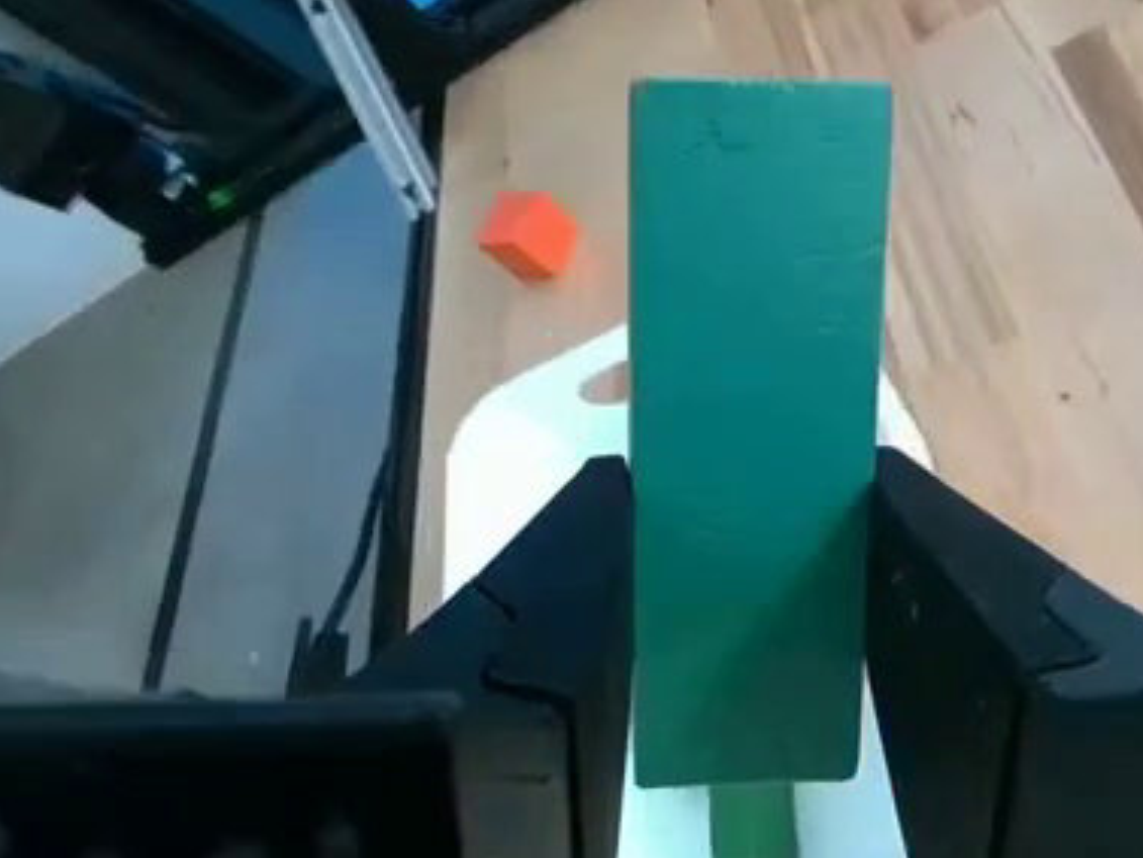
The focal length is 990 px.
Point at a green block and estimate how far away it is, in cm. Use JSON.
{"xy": [762, 419], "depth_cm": 9.6}
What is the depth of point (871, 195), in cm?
9.4
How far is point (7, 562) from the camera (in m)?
2.503
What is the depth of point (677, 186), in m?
0.093
